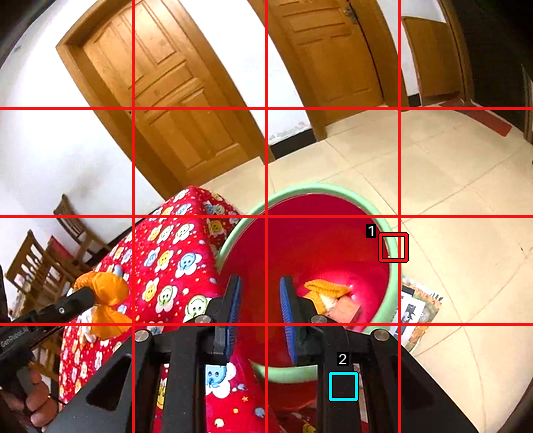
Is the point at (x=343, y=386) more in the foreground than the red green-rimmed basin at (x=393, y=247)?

yep

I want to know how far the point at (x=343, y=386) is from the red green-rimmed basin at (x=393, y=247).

16.7 cm

